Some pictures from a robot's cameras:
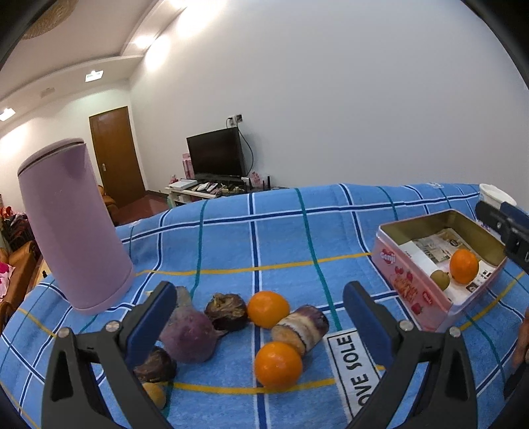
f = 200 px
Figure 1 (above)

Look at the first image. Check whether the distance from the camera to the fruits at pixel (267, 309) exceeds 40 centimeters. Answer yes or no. No
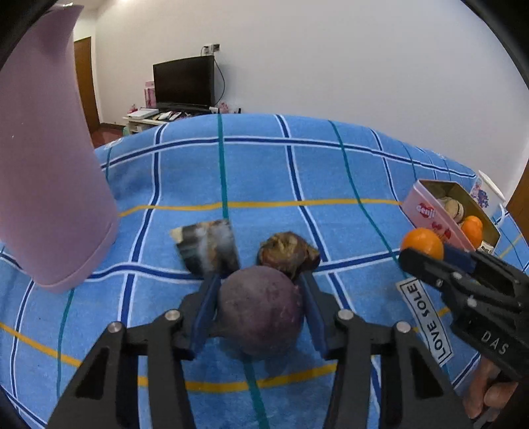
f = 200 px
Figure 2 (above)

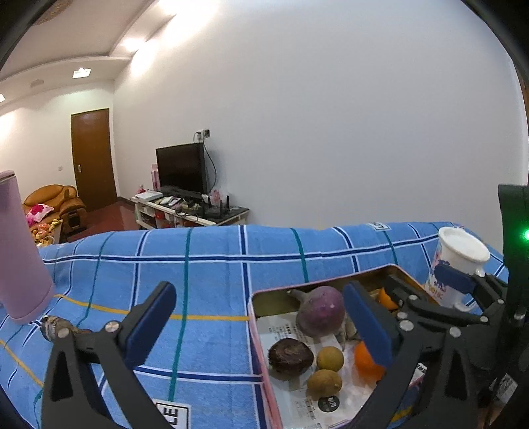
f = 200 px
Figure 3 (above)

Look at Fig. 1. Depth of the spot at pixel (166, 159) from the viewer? 275.4 centimeters
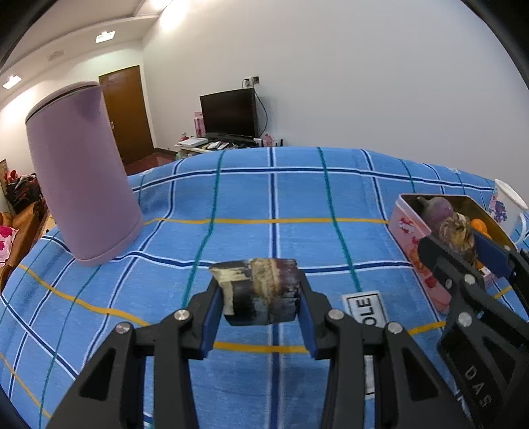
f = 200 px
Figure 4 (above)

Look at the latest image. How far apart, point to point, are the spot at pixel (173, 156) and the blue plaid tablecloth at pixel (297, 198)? 367.1 centimeters
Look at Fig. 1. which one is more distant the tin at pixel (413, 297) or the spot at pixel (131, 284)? The spot at pixel (131, 284)
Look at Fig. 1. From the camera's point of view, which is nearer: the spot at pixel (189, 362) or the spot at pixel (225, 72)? The spot at pixel (189, 362)
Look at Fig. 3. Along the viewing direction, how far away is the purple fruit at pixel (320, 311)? 17.2 centimeters
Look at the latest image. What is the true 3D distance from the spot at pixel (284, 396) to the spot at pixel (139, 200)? 35.1 centimeters
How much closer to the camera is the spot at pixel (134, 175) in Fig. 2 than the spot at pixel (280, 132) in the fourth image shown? 133.1 centimeters
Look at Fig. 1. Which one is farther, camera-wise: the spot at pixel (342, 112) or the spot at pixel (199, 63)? The spot at pixel (199, 63)
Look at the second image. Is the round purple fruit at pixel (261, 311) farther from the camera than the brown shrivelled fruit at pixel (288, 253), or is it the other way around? The brown shrivelled fruit
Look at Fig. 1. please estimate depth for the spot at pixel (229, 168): 175.9 centimeters
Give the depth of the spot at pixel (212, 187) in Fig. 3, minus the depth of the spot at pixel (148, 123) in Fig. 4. -161.7 centimeters
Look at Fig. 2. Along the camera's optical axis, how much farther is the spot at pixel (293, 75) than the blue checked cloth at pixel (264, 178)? 82.3 centimeters
